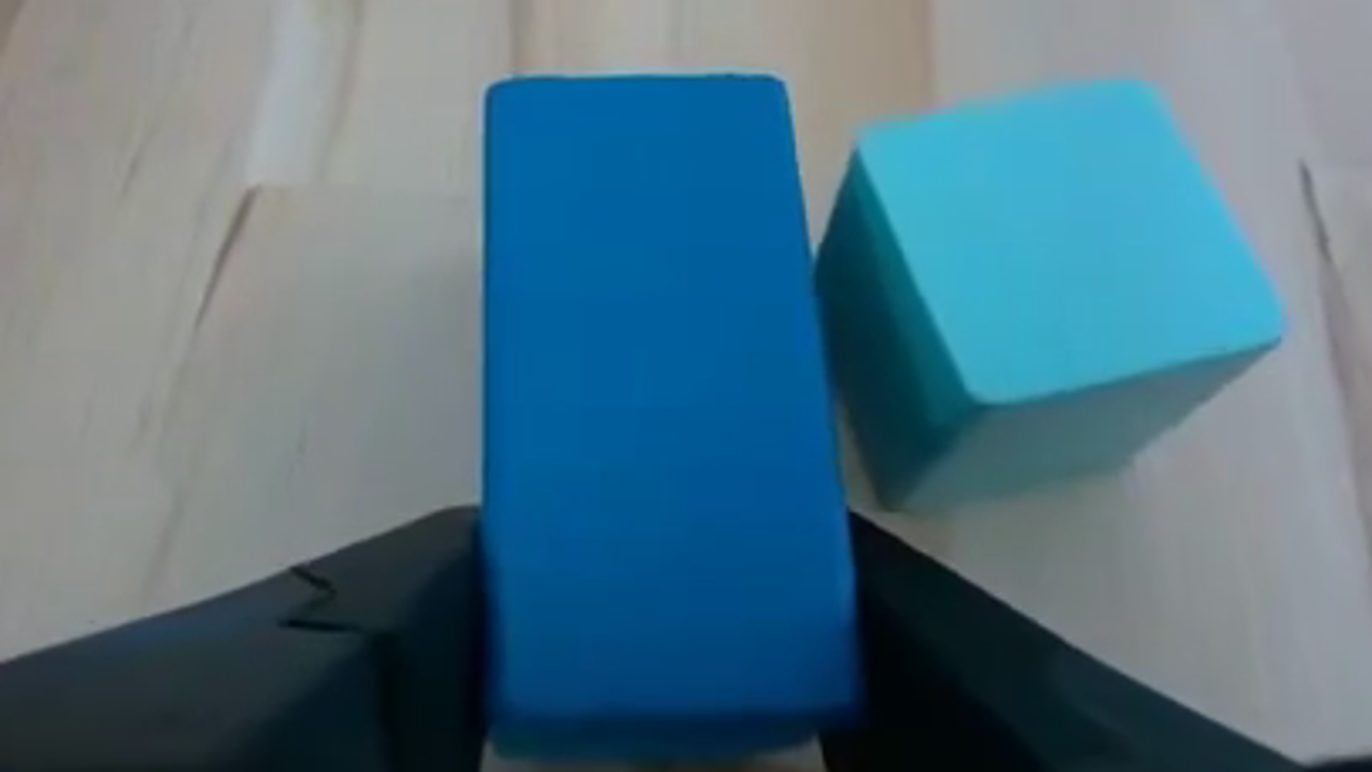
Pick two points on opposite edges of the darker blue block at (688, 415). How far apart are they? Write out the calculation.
True size ≈ 2.8 cm
Edges: (482, 423), (832, 411)
Size in pixels = √((832 - 482)² + (423 - 411)²) = 350 px
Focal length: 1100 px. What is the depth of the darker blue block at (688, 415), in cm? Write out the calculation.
Depth = focal length · true size / size in pixels = 1100 · 2.8 / 350 = 8.8 cm
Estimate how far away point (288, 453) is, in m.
0.125
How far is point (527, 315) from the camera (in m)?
0.092
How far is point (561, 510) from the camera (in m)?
0.085
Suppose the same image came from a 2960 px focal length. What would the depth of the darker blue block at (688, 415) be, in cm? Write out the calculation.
Depth = focal length · true size / size in pixels = 2960 · 2.8 / 350 = 23.7 cm
